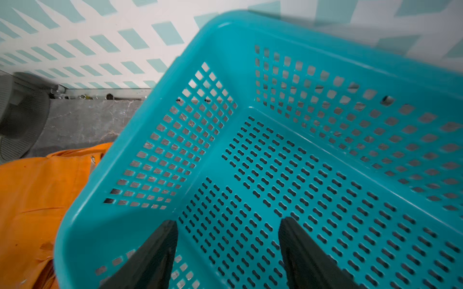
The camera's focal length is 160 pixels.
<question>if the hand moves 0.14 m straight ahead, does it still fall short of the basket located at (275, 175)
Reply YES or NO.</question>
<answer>NO</answer>
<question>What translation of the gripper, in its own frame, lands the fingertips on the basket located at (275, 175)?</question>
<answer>right by 0.057 m / down by 0.037 m / forward by 0.101 m</answer>
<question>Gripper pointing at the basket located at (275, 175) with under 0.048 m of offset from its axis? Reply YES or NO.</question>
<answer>NO</answer>
